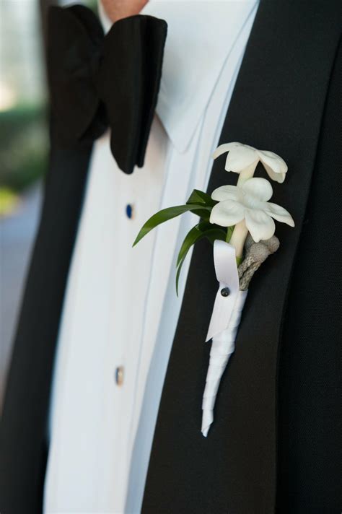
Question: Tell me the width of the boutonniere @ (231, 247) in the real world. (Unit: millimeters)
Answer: Maybe 49mm.

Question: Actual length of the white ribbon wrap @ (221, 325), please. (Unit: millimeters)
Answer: I'd put the white ribbon wrap @ (221, 325) at 70mm.

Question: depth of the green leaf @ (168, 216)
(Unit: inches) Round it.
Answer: About 12in from the camera.

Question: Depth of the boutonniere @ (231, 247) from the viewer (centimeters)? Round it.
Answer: 30cm from the camera.

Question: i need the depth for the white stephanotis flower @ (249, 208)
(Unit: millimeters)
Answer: Around 294mm.

